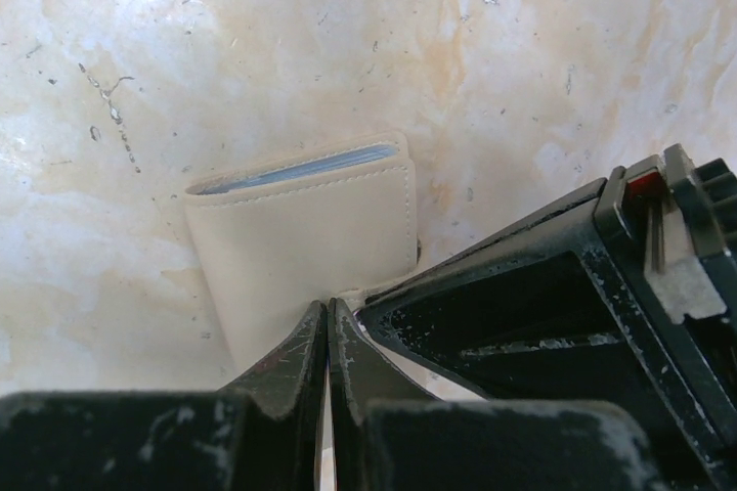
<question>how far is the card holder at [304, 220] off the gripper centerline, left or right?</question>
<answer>Left 8 millimetres.</answer>
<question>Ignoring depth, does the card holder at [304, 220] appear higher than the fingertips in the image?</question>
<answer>Yes.</answer>
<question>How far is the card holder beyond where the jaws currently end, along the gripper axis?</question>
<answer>26 millimetres.</answer>
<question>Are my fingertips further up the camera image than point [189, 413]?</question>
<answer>Yes.</answer>
